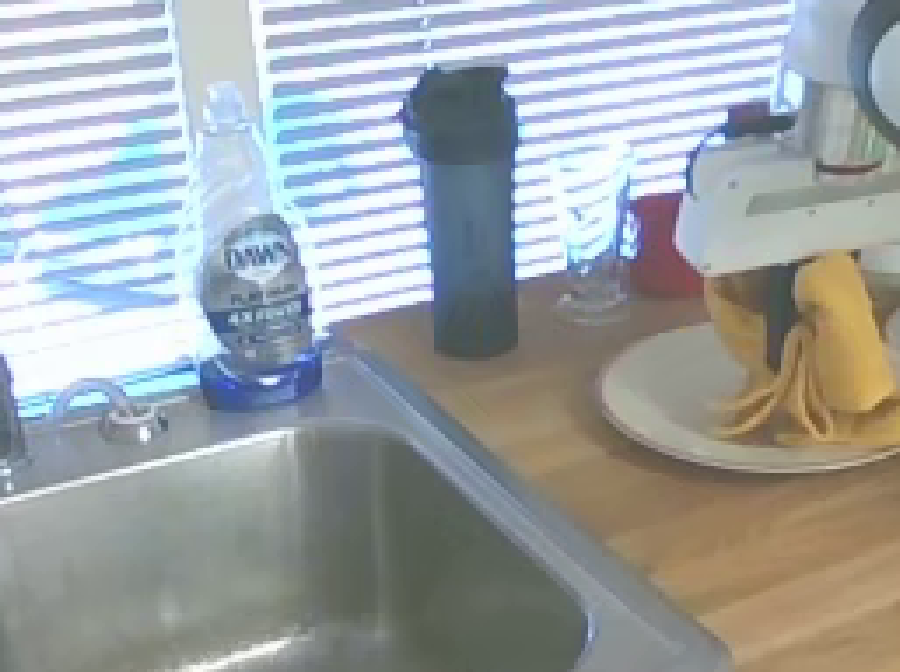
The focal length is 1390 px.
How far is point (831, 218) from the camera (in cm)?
88.2
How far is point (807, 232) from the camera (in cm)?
88.0
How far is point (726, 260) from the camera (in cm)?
86.7
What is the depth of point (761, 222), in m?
0.861
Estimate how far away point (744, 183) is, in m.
0.838
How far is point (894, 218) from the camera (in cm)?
90.3
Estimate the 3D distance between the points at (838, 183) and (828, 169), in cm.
2.6
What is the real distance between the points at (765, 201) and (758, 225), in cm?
1.6
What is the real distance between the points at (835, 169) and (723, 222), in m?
0.076
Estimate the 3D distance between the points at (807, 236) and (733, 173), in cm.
8.0
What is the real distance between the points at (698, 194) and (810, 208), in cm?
7.7
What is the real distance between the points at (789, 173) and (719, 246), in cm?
6.1
